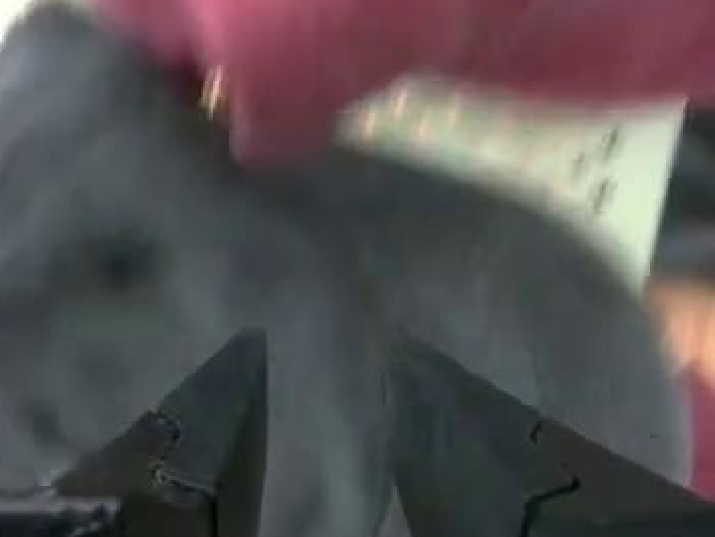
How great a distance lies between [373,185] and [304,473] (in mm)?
78

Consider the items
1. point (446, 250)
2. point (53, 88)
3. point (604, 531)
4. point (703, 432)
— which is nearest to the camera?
point (604, 531)

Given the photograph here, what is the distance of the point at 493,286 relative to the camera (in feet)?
0.61

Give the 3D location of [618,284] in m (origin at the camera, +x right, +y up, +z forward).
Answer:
(0.073, -0.004, 0.197)

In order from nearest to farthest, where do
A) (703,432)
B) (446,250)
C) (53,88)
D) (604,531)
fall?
(604,531)
(53,88)
(446,250)
(703,432)

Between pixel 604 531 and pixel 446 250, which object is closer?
pixel 604 531

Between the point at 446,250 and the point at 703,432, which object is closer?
the point at 446,250

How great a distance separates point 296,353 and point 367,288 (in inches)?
1.01

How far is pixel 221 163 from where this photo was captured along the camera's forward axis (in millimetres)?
166

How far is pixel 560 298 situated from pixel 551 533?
0.14m

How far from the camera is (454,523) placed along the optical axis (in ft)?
0.26

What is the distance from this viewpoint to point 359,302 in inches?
6.86

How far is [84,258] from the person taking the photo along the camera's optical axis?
0.517ft

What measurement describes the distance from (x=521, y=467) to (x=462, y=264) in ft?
0.40

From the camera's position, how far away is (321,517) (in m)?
0.16

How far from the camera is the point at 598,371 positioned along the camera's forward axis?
188 mm

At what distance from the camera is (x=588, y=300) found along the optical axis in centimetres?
19.3

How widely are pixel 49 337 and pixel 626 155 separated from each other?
174 mm

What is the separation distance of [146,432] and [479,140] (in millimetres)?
157

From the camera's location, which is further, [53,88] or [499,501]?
[53,88]

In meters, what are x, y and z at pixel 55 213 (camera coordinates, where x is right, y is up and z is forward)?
(-0.075, 0.014, 0.155)

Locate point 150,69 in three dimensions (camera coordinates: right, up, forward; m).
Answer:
(-0.053, 0.051, 0.162)

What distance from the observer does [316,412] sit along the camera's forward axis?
16.6cm
